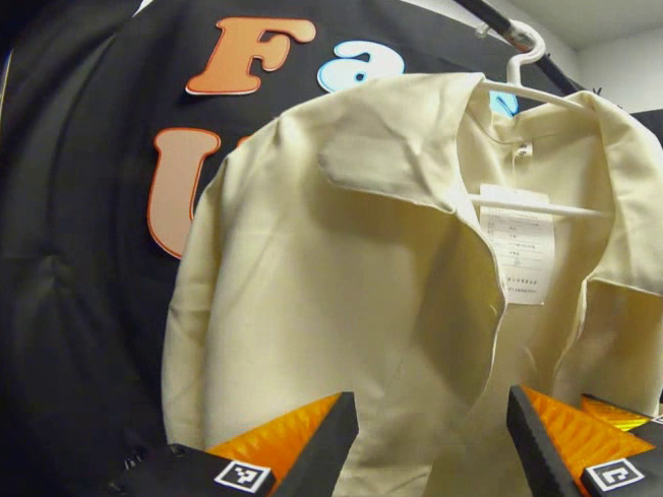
### camera to the point at column 264, row 466 distance pls
3.2 inches.

### Please give distance of the point at column 320, row 418 from the point at column 425, row 450.
4.4 inches.

### Is the point at column 320, row 418 further away from the camera than the point at column 525, row 176? Reply YES or NO.
NO.

